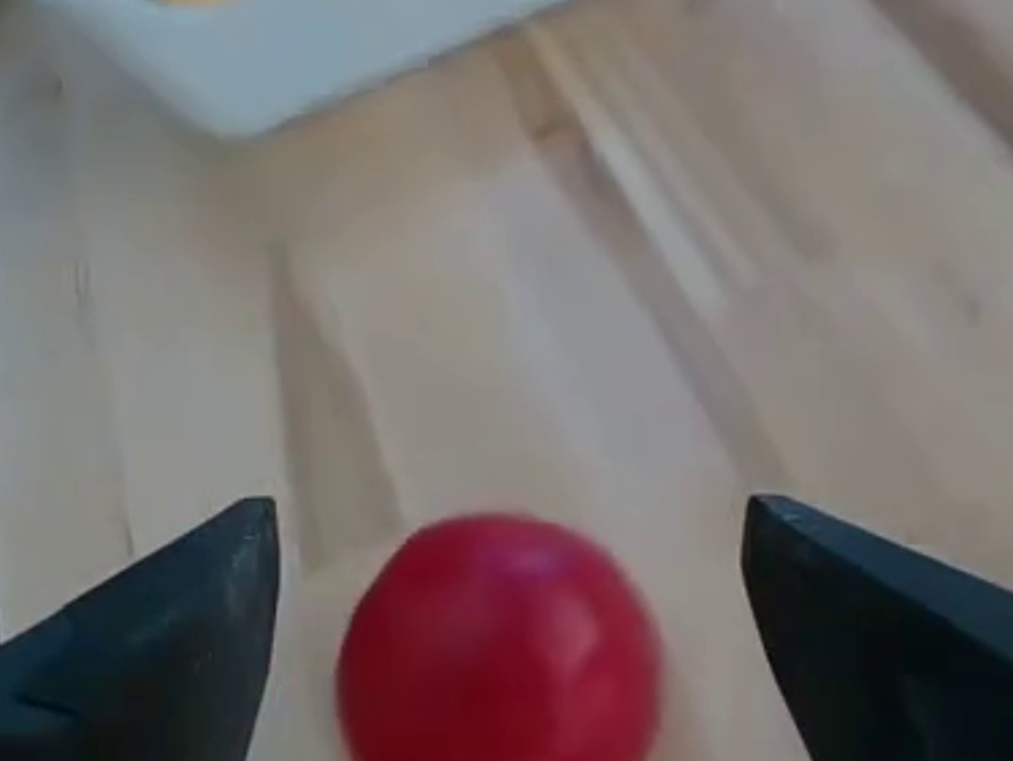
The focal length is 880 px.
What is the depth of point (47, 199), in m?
0.343
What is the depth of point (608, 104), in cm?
26.9
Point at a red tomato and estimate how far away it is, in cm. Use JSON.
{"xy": [502, 654], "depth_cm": 15.6}
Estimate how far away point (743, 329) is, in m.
0.225
